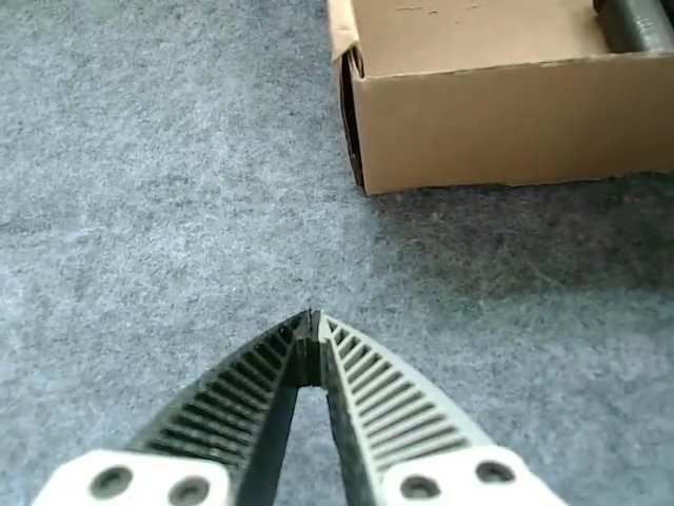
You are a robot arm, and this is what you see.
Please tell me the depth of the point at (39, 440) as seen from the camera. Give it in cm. 14.0 cm
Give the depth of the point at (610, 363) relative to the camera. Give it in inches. 5.2 in
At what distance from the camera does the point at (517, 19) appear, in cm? 17.6 cm
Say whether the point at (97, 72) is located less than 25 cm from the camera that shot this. yes
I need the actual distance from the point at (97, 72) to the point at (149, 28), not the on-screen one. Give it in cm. 2.8 cm
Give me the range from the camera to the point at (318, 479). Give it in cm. 12.9 cm
